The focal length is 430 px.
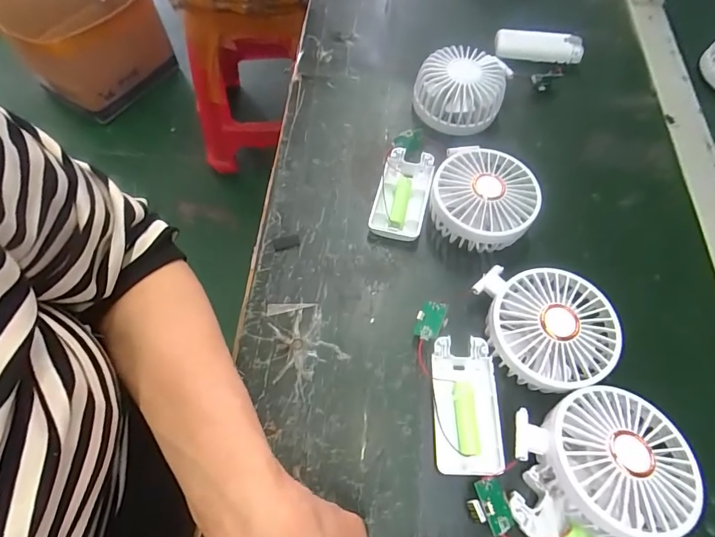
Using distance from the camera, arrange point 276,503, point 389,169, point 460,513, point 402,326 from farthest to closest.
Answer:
point 389,169 → point 402,326 → point 460,513 → point 276,503

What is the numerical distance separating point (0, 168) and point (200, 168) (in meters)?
1.27

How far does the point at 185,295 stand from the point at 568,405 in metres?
0.27

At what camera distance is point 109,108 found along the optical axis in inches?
53.70

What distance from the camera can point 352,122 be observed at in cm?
43.9

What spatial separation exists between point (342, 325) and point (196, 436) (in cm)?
13.6

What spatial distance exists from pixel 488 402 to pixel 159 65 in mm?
1573

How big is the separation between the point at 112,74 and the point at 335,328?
1522mm

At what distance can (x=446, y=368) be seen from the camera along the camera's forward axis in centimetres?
32.4

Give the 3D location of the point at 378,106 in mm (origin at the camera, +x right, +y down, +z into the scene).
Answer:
(22, -168, 446)

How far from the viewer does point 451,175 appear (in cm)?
35.9

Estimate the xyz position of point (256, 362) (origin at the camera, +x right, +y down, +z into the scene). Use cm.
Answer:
(-7.6, 7.1, 32.5)

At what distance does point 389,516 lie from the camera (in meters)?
0.28

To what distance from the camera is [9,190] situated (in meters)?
0.20

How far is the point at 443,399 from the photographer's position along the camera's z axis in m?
0.30

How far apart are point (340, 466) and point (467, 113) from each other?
33.0 centimetres

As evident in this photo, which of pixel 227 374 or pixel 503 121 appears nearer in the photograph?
pixel 227 374

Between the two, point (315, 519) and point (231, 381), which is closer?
point (315, 519)

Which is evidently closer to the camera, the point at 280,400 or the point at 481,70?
the point at 280,400

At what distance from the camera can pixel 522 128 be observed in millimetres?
442

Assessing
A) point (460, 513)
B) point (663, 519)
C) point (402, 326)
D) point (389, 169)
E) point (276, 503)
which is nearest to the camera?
point (276, 503)

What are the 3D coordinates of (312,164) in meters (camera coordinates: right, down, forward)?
(-0.043, -0.101, 0.416)

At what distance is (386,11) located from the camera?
1.714 ft
